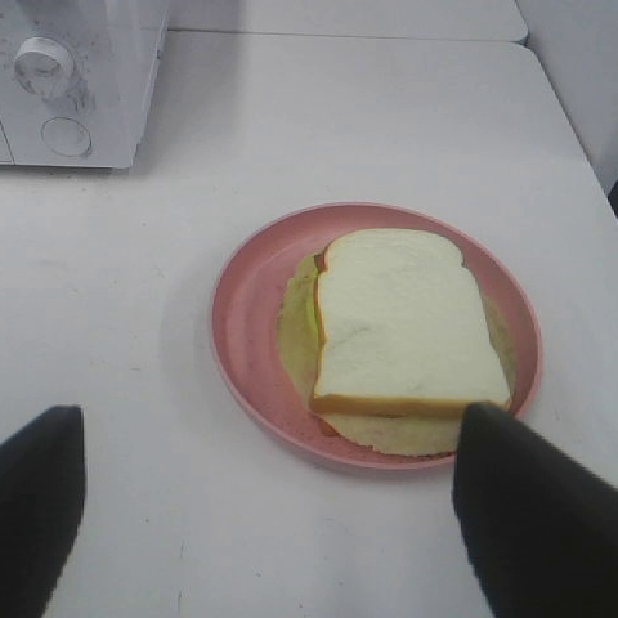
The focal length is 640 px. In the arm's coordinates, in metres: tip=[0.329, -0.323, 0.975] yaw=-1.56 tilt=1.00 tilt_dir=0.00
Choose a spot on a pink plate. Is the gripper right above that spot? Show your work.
Pink plate: at (246, 277)
Going straight down, the gripper lands: below the image
Error right in the image ≈ -0.005 m
Error up in the image ≈ 0.221 m
Image right, in the arm's axes = (cos(yaw), sin(yaw)) = (cos(-1.56), sin(-1.56)) = (0.011, -1.000)
Image up, in the arm's axes = (-sin(yaw), cos(yaw)) = (1.000, 0.011)
Move = error right × image right + error up × image up = -0.005 × (0.011, -1.000) + 0.221 × (1.000, 0.011) = (0.221, 0.007) m
Target = tip + move = (0.329, -0.323) + (0.221, 0.007) = (0.550, -0.316) m
Length of the move = √(0.221² + 0.007²) = 0.221 m
Lined up (within 0.02 m)? 0.221 ≥ 0.02, so no
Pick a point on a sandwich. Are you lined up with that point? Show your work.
Sandwich: at (410, 330)
Going straight down, the gripper lands: below the image
Error right in the image ≈ 0.091 m
Error up in the image ≈ 0.153 m
Image right, in the arm's axes = (cos(yaw), sin(yaw)) = (cos(-1.56), sin(-1.56)) = (0.011, -1.000)
Image up, in the arm's axes = (-sin(yaw), cos(yaw)) = (1.000, 0.011)
Move = error right × image right + error up × image up = 0.091 × (0.011, -1.000) + 0.153 × (1.000, 0.011) = (0.154, -0.089) m
Target = tip + move = (0.329, -0.323) + (0.154, -0.089) = (0.483, -0.412) m
Length of the move = √(0.154² + (-0.089)²) = 0.178 m
Lined up (within 0.02 m)? 0.178 ≥ 0.02, so no
